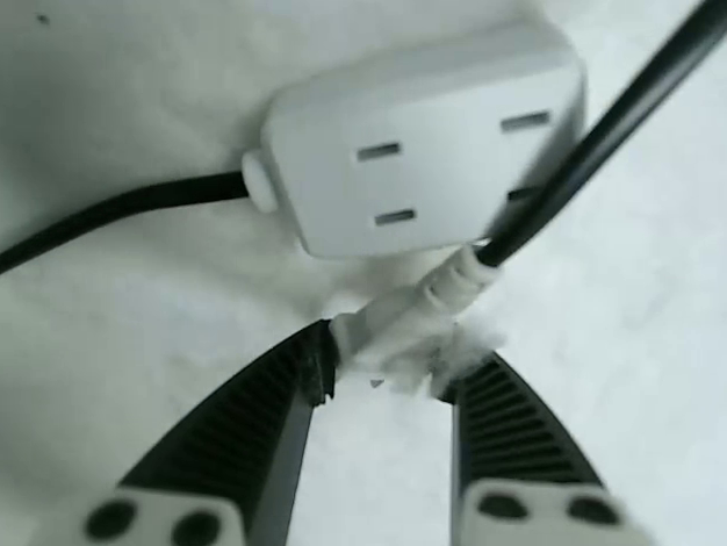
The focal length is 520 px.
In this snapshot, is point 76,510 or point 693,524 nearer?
point 76,510

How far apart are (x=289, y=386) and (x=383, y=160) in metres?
0.051

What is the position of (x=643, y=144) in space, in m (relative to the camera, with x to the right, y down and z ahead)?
(0.053, -0.024, 0.097)

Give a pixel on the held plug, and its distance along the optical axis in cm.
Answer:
[395,332], 10.9 cm

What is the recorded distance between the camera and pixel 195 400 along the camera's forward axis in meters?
0.148

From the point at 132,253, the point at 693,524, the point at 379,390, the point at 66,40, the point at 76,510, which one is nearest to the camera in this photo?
the point at 76,510

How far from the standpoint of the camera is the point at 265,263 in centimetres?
11.9

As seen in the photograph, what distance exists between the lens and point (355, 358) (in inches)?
4.54

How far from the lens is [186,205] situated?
105 millimetres

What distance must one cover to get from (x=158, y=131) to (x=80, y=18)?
2.2 cm

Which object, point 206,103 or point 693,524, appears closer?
point 206,103

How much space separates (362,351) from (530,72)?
65mm

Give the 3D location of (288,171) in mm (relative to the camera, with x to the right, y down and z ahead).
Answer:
(-12, -16, 84)

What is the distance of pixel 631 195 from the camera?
10.4 cm

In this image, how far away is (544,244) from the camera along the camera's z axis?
112 mm

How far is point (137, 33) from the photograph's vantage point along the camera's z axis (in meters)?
0.092

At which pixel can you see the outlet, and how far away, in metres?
[423, 135], 0.078 metres

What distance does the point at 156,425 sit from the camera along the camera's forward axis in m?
0.156

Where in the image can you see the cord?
(597, 139)

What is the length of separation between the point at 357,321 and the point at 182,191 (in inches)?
1.76
